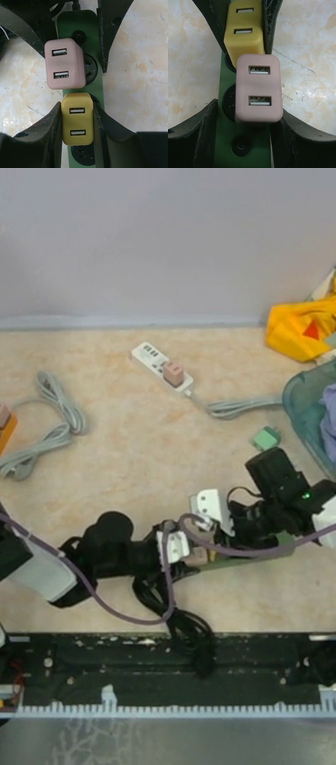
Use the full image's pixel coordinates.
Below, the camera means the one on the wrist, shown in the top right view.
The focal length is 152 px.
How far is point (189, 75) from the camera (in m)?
0.187
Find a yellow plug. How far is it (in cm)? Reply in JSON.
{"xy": [243, 34], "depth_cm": 9.7}
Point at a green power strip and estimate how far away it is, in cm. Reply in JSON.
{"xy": [226, 140], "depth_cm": 12.1}
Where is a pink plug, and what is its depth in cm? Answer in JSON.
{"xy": [258, 89], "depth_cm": 8.2}
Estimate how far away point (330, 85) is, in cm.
15.7
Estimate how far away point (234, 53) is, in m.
0.102
